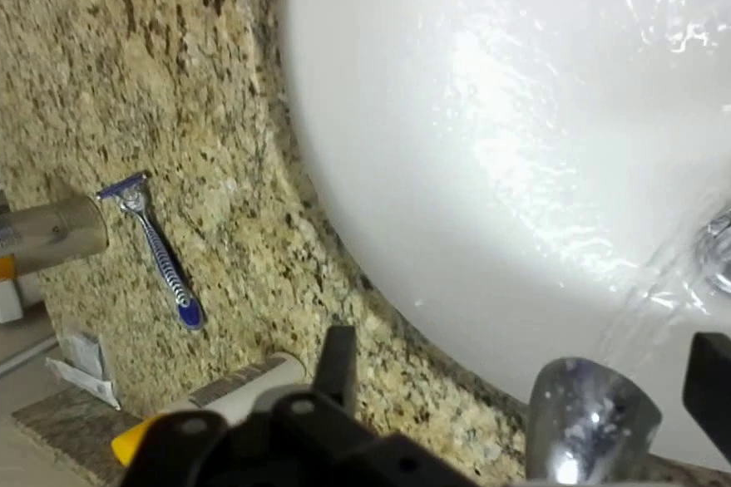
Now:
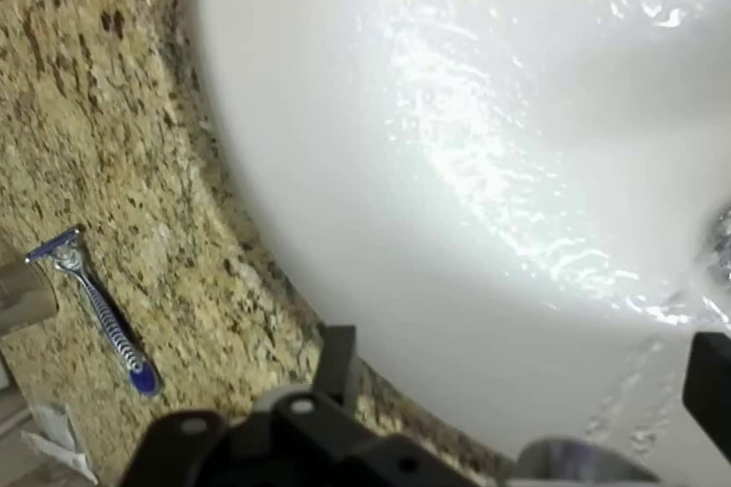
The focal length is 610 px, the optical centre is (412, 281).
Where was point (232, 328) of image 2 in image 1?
[283, 274]
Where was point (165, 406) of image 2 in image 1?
[205, 340]
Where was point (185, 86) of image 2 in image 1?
[269, 61]
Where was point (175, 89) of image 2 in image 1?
[262, 63]
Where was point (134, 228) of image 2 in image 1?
[201, 179]
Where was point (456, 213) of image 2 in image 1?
[486, 194]
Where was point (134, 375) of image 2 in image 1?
[181, 309]
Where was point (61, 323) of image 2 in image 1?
[108, 259]
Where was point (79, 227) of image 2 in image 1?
[146, 173]
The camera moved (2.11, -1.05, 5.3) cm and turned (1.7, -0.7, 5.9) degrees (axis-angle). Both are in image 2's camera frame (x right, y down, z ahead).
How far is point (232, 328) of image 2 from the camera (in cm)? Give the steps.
Match in image 1: (283, 274)
Lens distortion: small
Without the rotation = (283, 274) rotated by (-1.7, 0.7, -5.9) degrees = (292, 305)
Shift in x = 292 - 232 = 60 px
Pixels from centre = 292 - 412 = -120 px
Depth = (focal length · move right - pixels from centre · move ahead) / shift = (610 · 2.11 - (-120) · 5.3) / 60 = (1287.1 - (-636)) / 60 = 1923.1 / 60 = 32.1 cm
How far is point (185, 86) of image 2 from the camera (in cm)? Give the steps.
Match in image 1: (269, 61)
Lens distortion: small
Without the rotation = (269, 61) rotated by (-1.7, 0.7, -5.9) degrees = (258, 97)
Shift in x = 258 - 185 = 73 px
Pixels from centre = 258 - 412 = -154 px
Depth = (focal length · move right - pixels from centre · move ahead) / shift = (610 · 2.11 - (-154) · 5.3) / 73 = (1287.1 - (-816.2)) / 73 = 2103.3 / 73 = 28.8 cm
